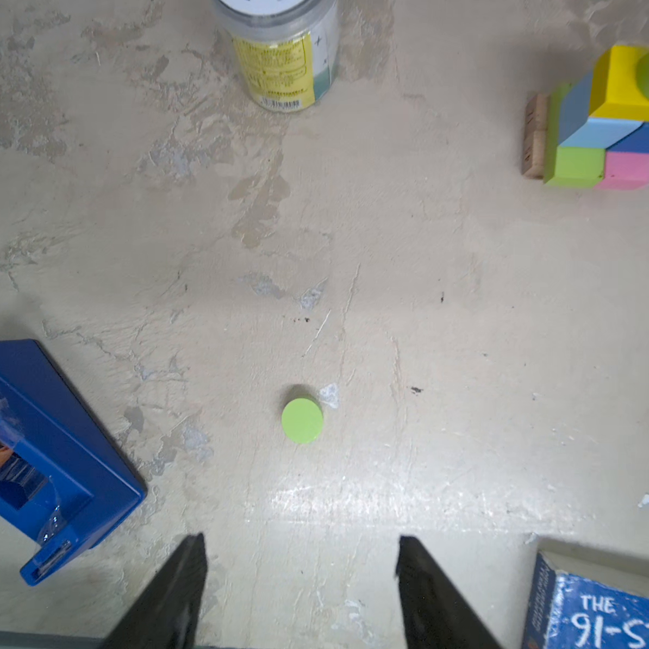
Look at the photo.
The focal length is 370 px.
Q1. If the robot turned its wrist camera as little as possible so that the light-blue cube @ (x=581, y=130) just slipped out of view, would it turn left or right?
A1. Left

Q2. Sideways bump of the yellow block @ (x=617, y=98) with the gripper: leading edge is left or right, camera view?
A2. Right

Q3. If the photo were rotated 360 degrees, which side would the light-blue cube @ (x=581, y=130) end up on, right or left?
A3. Right

